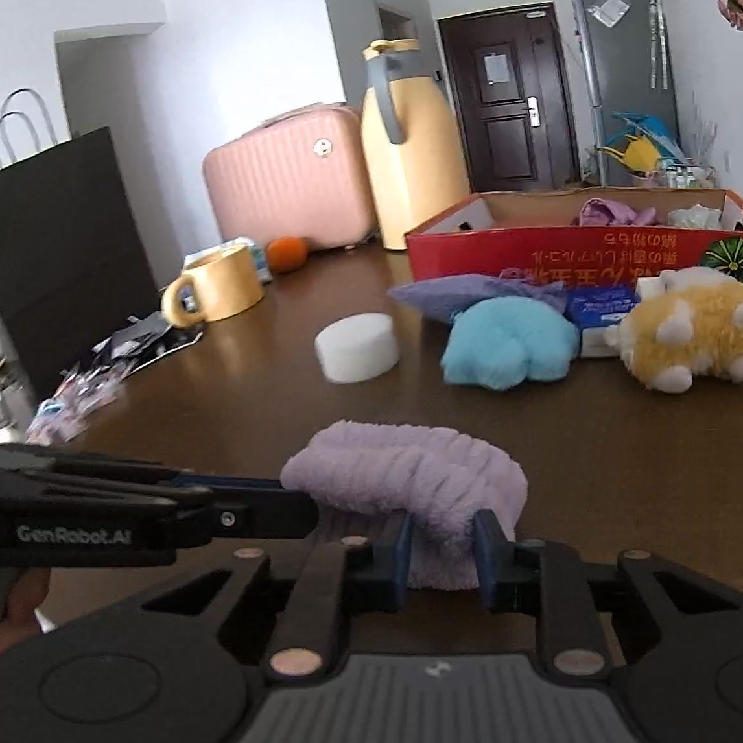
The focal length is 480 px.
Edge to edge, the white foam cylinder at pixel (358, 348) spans 6.2 centimetres.
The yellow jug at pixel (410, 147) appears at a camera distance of 57.9 centimetres.
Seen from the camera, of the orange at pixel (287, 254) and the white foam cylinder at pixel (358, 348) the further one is the orange.
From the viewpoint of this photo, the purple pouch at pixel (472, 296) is 35.0 centimetres away.
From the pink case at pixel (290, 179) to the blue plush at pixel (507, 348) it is 57.9 centimetres.
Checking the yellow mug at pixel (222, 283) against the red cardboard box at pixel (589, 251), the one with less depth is the red cardboard box.
